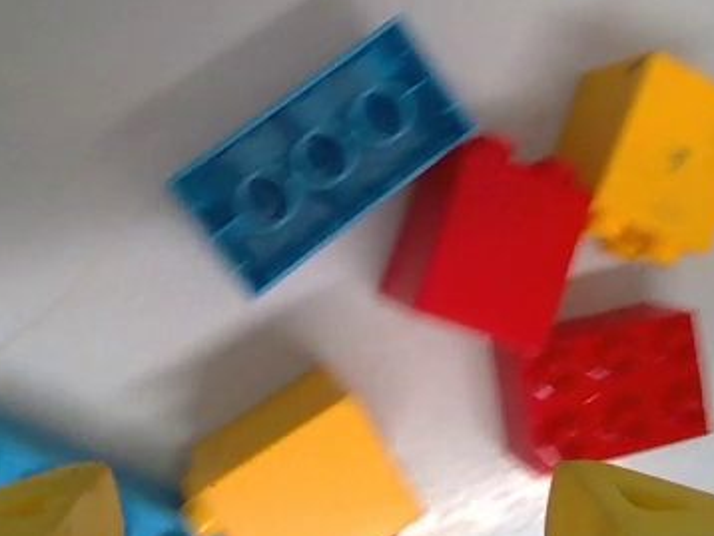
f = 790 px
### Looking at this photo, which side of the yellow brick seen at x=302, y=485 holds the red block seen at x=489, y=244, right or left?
right

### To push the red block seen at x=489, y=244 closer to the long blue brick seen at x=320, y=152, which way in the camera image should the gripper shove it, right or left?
left

